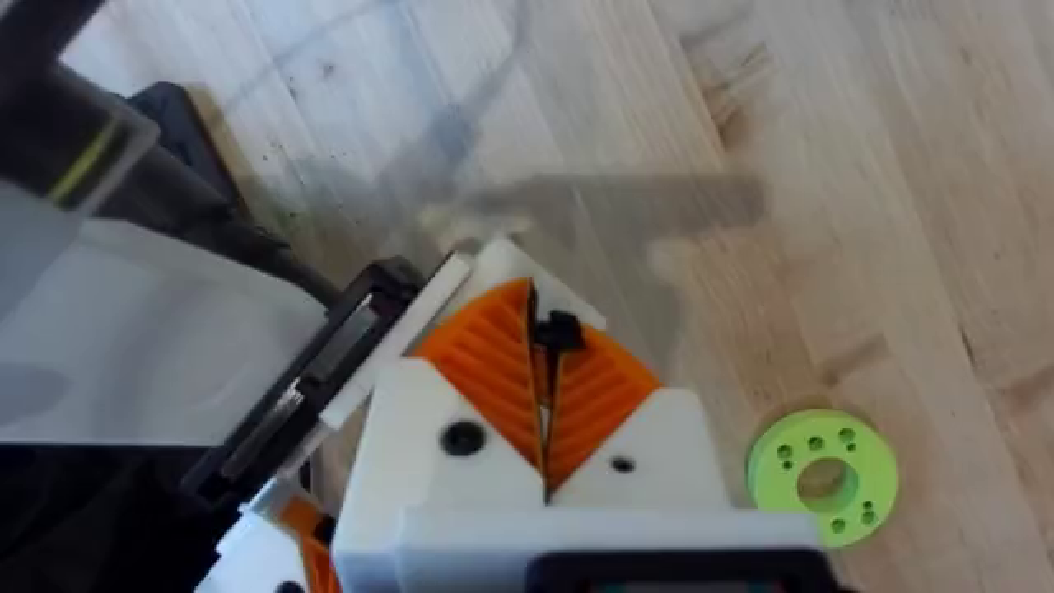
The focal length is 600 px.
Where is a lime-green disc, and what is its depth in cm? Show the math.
Location: (817, 435)
Endpoints: (762, 437), (891, 510)
Size in pixels = √((891 - 762)² + (510 - 437)²) = 148 px
Actual size ≈ 9.3 cm
Distance from the camera = focal length × actual size / size in pixels = 600 × 9.3 / 148 = 37.7 cm
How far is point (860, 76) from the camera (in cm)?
35.6
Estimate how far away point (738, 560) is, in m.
0.095
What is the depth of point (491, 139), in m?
0.372
